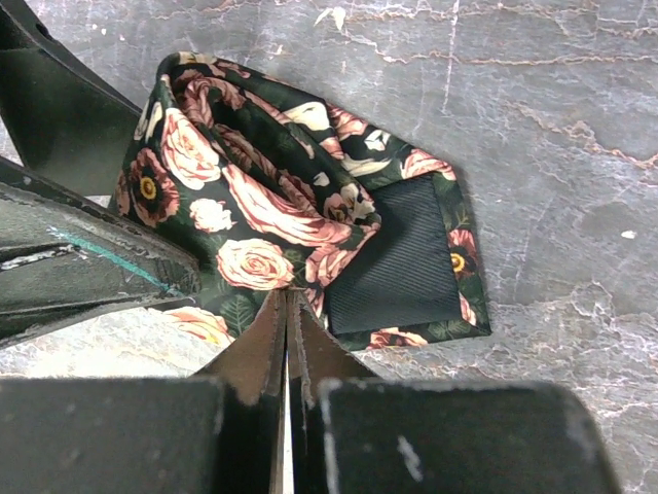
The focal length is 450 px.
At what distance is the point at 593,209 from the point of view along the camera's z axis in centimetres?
14.2

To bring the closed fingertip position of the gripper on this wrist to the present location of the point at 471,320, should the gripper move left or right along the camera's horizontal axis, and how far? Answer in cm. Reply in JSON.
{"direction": "right", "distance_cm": 6.1}

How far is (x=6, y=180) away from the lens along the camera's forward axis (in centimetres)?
9.8

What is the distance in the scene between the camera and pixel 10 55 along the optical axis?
0.480 feet

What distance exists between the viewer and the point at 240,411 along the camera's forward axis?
4.0 centimetres

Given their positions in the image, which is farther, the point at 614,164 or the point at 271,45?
the point at 271,45

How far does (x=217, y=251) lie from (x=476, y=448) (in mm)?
106

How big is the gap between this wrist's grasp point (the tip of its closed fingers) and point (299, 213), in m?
0.037

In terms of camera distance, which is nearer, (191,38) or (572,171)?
(572,171)

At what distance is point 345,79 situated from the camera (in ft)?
0.550

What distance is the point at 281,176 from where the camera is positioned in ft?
0.474

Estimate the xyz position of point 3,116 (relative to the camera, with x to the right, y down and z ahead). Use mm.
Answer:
(-126, -51, 161)

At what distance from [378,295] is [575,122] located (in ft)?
0.269

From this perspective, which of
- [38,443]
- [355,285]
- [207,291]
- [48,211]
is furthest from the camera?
[355,285]

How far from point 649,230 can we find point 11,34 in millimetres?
214

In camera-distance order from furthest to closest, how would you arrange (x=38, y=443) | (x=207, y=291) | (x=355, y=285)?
(x=355, y=285), (x=207, y=291), (x=38, y=443)

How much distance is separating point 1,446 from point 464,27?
0.166 meters

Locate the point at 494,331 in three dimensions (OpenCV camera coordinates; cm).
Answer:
(5.5, 2.8, 15.3)

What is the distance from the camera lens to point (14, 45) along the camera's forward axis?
145 mm

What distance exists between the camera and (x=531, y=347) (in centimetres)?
14.9

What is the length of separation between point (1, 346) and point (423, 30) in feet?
0.547

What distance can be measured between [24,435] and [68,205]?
0.305 ft

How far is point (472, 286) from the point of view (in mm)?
151

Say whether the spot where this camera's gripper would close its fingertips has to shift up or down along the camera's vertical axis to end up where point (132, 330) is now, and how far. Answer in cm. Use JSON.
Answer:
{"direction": "down", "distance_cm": 2.4}

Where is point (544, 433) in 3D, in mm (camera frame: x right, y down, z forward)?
(15, 13, 32)

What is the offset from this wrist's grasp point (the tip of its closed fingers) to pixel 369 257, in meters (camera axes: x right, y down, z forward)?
(0.028, -0.013, 0.011)

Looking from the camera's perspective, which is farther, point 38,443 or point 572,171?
point 572,171
